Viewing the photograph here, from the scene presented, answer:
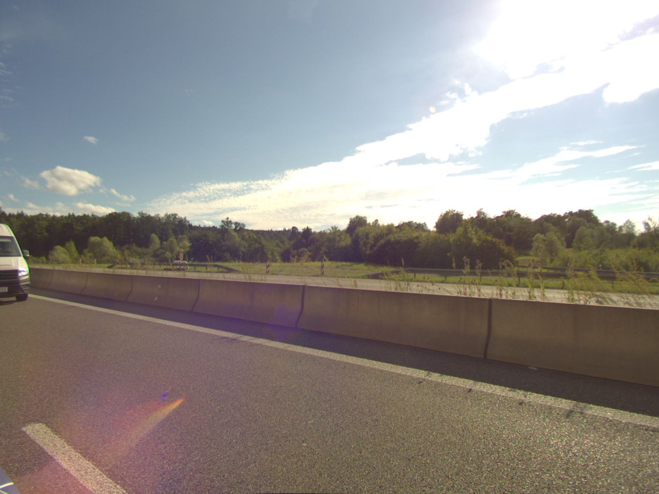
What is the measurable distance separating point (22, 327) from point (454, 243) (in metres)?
34.3

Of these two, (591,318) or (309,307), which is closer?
(591,318)

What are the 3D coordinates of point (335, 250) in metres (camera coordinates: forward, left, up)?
(69.56, -0.90, -0.58)

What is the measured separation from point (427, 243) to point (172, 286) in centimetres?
3335

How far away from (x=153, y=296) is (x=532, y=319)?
379 inches

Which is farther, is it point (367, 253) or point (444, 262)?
point (367, 253)

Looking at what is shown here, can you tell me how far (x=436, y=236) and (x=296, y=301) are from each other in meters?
43.0

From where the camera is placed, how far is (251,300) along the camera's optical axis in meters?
8.98

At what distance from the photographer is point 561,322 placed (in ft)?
18.0

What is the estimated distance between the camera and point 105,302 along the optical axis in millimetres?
12514

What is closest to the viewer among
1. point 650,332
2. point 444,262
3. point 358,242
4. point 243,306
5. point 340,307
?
point 650,332

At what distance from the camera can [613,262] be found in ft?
156

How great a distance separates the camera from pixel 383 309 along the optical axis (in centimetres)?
695

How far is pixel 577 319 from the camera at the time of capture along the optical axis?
17.7 ft

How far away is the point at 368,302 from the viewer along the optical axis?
7.18 meters

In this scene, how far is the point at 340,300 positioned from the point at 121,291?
848 centimetres

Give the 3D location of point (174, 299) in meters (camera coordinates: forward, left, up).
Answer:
(10.76, 4.16, -1.36)

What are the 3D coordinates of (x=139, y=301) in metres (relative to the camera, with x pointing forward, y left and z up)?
(11.64, 5.56, -1.56)

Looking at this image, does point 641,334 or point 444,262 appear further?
point 444,262

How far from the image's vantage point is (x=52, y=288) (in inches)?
630

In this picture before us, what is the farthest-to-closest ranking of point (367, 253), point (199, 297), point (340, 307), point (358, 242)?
point (358, 242) > point (367, 253) > point (199, 297) > point (340, 307)

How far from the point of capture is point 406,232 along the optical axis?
167ft

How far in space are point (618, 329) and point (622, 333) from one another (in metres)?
0.06
